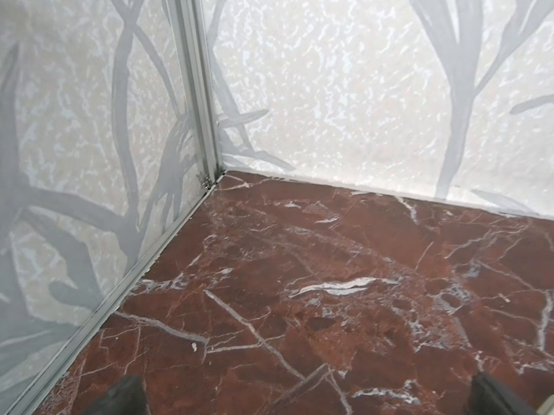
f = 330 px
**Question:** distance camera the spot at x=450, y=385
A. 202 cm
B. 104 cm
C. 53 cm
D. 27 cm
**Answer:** D.

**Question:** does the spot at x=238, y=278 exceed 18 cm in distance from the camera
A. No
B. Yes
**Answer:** B.

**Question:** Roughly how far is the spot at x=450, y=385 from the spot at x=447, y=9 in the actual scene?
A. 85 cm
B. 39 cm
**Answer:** B.

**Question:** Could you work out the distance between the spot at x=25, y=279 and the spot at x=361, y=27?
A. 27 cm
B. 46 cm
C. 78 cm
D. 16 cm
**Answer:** B.

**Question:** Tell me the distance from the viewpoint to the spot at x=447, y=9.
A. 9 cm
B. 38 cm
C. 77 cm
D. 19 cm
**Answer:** B.

